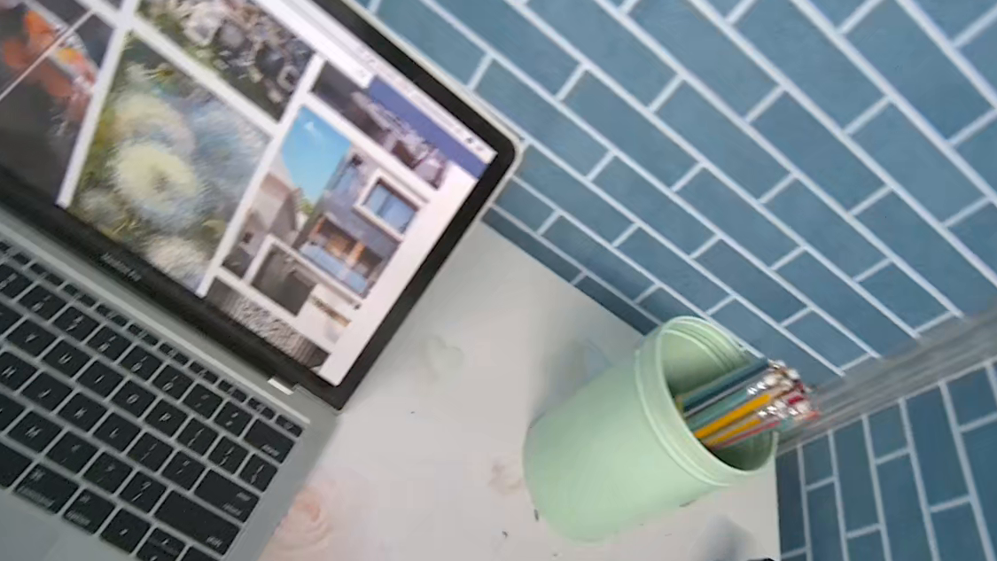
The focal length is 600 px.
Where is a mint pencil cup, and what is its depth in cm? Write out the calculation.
Pixel: (617, 460)
Endpoints: (617, 363), (670, 508)
Apparent size = sqrt((670 - 617)**2 + (508 - 363)**2) = 154 px
Physical size ~ 9.8 cm
Distance from the camera = focal length * physical size / apparent size = 600 * 9.8 / 154 = 38.2 cm
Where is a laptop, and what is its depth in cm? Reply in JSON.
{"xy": [43, 290], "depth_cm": 33.7}
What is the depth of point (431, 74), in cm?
30.2
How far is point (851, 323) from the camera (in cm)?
61.0
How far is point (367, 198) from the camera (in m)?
0.333
